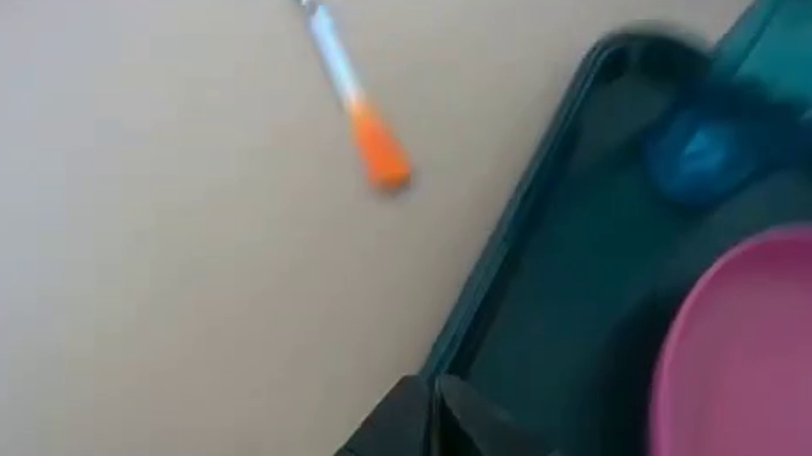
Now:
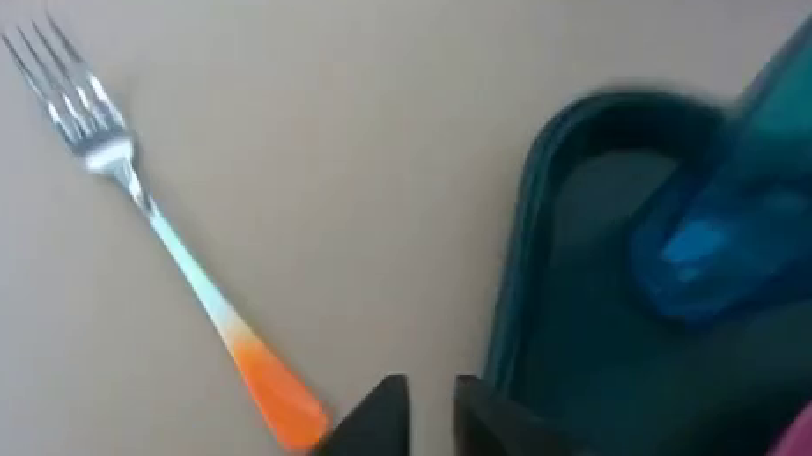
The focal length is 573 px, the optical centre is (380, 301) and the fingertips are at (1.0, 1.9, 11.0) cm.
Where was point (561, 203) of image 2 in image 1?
[588, 113]
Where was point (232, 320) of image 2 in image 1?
[356, 91]
